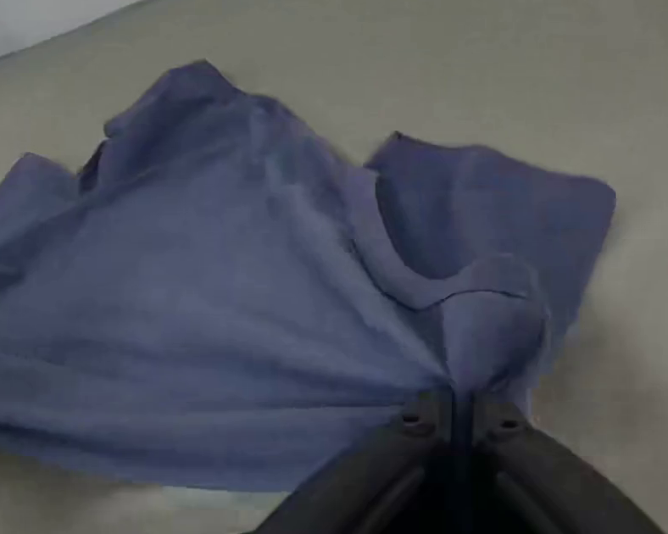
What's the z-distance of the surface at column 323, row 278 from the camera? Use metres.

0.264

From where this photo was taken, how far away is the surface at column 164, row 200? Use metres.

0.350

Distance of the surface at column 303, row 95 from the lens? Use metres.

0.421

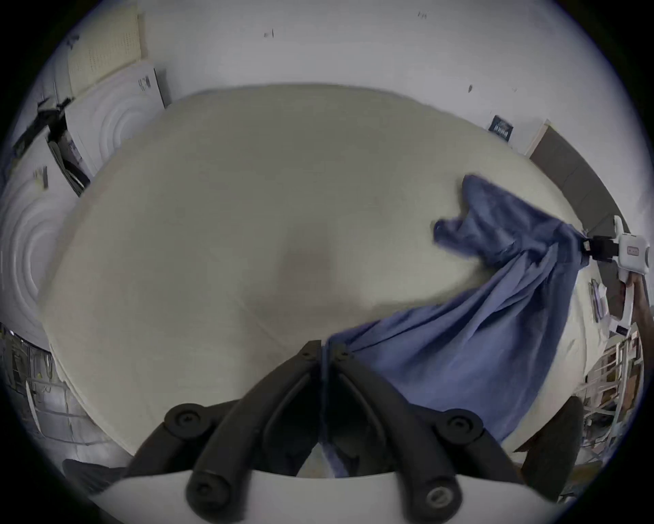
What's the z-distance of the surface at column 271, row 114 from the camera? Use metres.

0.359

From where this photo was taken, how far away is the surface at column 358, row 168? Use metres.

0.264

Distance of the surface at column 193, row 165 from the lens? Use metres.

0.255

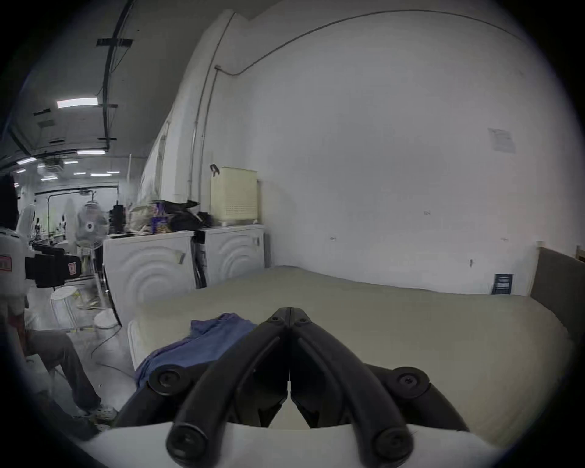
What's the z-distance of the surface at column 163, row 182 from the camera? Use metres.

1.867

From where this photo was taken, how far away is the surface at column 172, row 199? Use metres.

1.565

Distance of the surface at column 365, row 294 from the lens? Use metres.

0.851

